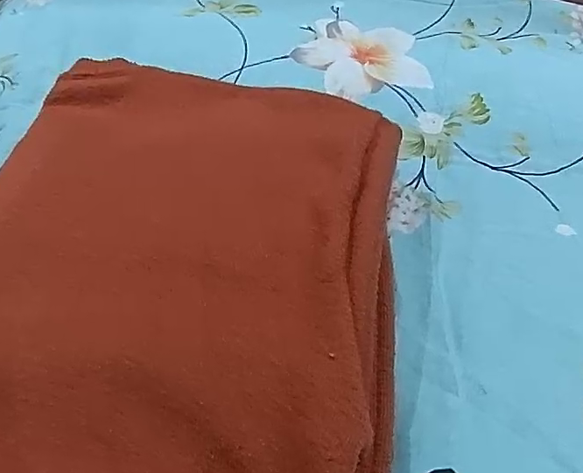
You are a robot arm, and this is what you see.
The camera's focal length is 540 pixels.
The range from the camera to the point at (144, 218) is 25.9 centimetres.
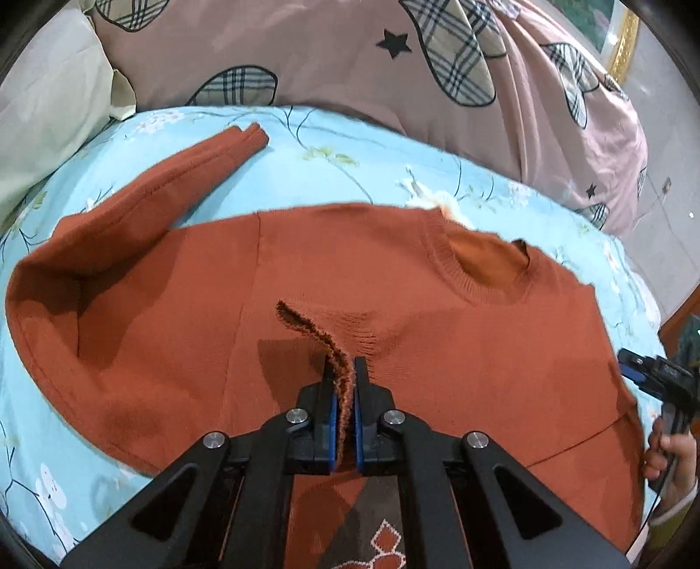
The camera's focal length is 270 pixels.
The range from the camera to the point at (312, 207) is 22.3 centimetres.
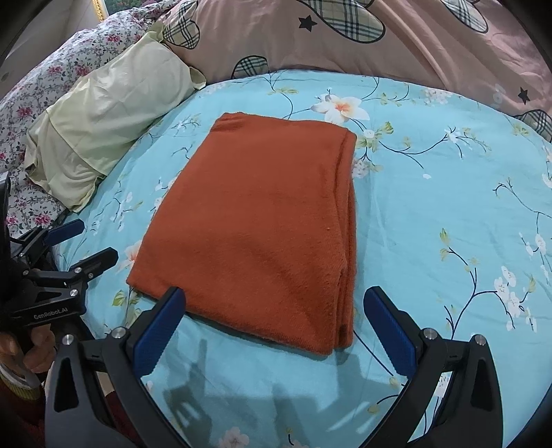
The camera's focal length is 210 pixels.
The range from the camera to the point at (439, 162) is 22.1 centimetres.
